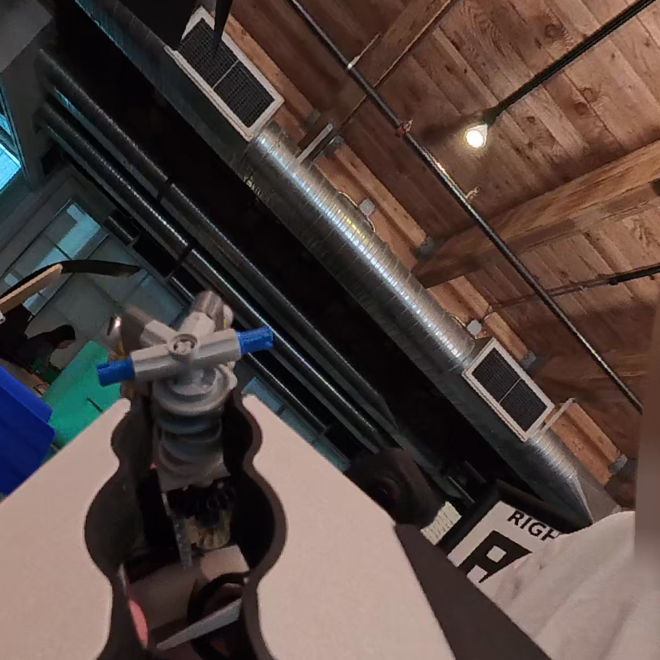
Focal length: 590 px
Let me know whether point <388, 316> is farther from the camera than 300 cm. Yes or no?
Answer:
Yes
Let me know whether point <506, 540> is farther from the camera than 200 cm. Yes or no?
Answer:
No
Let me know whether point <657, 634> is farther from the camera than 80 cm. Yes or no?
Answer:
No
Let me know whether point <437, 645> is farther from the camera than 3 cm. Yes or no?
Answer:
Yes
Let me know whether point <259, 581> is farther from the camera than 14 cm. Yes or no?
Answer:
No
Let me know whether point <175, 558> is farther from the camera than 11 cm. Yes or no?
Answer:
Yes
